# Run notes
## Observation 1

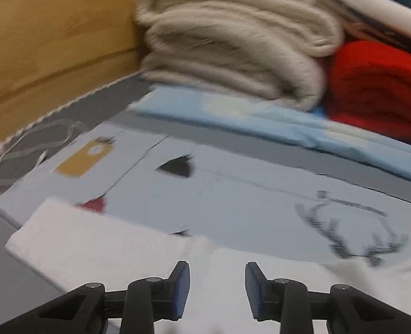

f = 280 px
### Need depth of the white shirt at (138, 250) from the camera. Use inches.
About 12 inches.

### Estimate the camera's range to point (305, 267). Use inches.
About 12 inches.

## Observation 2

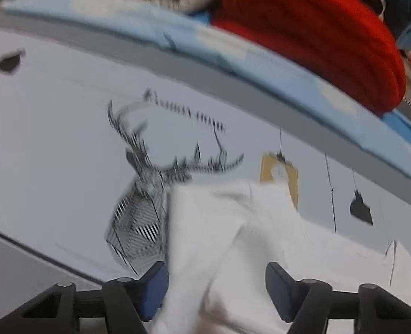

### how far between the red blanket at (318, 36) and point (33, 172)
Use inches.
About 25 inches.

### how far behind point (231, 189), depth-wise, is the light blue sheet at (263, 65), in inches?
About 10 inches.

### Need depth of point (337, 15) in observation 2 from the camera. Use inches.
About 20 inches.

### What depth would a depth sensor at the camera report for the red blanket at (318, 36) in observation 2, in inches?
About 23 inches.

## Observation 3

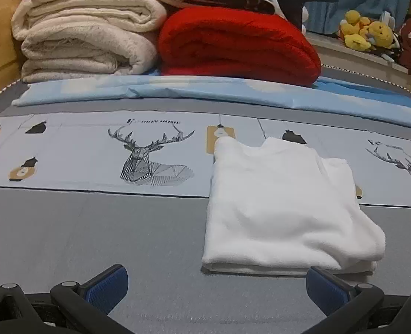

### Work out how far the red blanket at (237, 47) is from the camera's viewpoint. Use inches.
About 34 inches.

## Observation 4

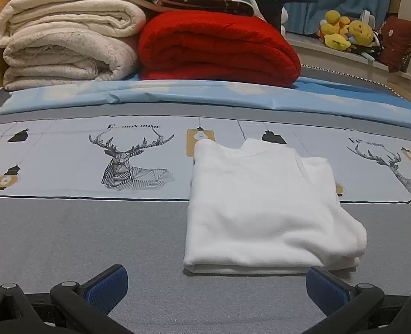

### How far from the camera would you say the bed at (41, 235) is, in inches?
About 13 inches.

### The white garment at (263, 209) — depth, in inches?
About 14 inches.

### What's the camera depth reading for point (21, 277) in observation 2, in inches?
About 7 inches.

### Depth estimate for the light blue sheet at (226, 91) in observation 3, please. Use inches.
About 31 inches.

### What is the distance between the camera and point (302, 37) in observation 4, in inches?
About 65 inches.

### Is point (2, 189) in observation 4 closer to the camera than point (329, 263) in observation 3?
Nope.

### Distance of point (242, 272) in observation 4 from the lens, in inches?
About 12 inches.

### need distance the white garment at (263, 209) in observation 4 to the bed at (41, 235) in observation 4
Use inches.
About 12 inches.

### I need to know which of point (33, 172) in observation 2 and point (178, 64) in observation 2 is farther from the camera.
Point (178, 64) in observation 2.

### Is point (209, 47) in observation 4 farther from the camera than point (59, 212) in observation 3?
Yep.

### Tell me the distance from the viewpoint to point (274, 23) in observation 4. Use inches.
About 40 inches.

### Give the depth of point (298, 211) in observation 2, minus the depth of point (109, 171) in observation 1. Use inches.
-4 inches.

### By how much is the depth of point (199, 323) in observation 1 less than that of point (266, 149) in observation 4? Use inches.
10 inches.

